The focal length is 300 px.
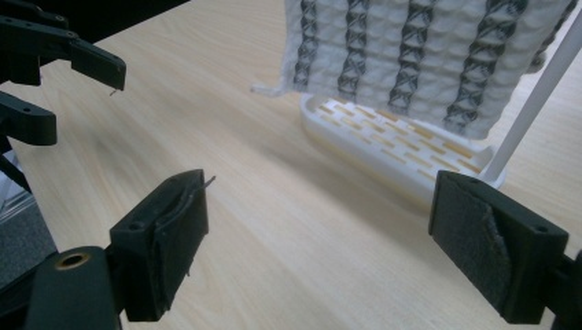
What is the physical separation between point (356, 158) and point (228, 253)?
11.7 cm

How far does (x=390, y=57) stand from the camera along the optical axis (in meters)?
0.168

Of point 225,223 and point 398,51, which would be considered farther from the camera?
point 225,223

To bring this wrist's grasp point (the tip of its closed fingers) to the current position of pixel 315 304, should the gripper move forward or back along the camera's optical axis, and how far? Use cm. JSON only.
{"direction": "forward", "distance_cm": 6.4}

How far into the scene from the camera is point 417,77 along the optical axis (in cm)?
16.8

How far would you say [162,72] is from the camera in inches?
14.61

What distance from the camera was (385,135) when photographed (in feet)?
0.792

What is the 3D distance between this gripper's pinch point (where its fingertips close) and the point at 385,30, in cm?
10.1

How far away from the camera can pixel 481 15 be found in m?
0.127

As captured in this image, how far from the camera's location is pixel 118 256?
0.060m

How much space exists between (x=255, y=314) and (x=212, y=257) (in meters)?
0.049

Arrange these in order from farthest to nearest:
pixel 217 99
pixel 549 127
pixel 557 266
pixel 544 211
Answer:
pixel 217 99
pixel 549 127
pixel 544 211
pixel 557 266

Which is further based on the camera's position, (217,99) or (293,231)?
(217,99)

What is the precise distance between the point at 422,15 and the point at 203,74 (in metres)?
0.274

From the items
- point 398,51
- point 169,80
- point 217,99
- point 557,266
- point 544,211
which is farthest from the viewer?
point 169,80

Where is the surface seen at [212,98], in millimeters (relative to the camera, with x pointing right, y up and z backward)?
(-85, 72, -323)

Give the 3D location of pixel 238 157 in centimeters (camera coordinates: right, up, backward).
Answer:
(-4.6, 0.6, -26.2)

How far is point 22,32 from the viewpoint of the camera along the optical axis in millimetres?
199

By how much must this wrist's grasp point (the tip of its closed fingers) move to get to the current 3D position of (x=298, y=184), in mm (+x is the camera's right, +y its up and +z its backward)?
(-2, -9, -122)

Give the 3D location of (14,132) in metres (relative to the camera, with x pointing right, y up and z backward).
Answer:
(-0.148, 0.017, -0.159)

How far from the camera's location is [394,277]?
181 millimetres

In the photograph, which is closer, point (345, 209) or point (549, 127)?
point (345, 209)

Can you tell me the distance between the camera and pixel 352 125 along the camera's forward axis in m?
0.253

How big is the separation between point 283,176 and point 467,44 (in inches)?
5.94

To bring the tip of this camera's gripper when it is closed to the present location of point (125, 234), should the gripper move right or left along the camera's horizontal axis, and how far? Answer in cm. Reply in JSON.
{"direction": "left", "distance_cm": 4.1}

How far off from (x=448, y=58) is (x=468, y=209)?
0.100 m

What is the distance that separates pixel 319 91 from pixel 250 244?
0.114 m
